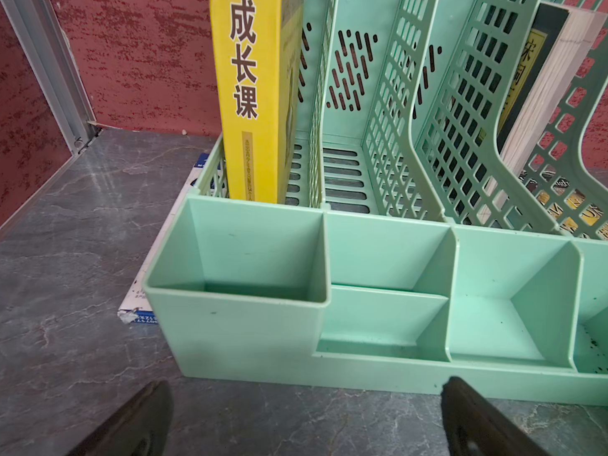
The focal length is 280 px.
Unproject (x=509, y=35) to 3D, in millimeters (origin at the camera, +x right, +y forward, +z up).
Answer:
(184, 252, 161)

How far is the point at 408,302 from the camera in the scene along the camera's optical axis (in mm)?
171

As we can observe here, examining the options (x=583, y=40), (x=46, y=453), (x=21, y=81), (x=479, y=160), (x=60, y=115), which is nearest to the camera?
(x=46, y=453)

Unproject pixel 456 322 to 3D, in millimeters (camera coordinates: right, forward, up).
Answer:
(110, 202, -64)

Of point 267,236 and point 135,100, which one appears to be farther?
point 135,100

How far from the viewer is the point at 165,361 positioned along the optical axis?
0.612 feet

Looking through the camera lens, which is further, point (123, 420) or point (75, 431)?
point (75, 431)

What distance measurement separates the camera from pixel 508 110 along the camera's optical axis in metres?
0.253

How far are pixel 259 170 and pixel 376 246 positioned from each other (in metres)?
0.101

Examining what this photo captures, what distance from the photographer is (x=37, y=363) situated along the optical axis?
177 millimetres

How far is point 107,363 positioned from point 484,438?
0.210 metres

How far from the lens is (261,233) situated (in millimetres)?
180

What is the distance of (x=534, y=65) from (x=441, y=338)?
218mm

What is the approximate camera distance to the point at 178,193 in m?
0.312

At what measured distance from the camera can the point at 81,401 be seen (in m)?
0.166

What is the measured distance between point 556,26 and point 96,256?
39.9 centimetres

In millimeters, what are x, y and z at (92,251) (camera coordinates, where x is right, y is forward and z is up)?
(-185, 244, -19)

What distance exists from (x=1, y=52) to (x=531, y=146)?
0.552 metres

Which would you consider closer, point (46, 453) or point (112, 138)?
point (46, 453)

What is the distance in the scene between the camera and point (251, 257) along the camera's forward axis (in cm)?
19.3

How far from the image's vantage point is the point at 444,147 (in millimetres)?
346

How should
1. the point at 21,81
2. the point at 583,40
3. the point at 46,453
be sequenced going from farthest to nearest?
the point at 21,81
the point at 583,40
the point at 46,453

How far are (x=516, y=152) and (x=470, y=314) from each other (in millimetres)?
156
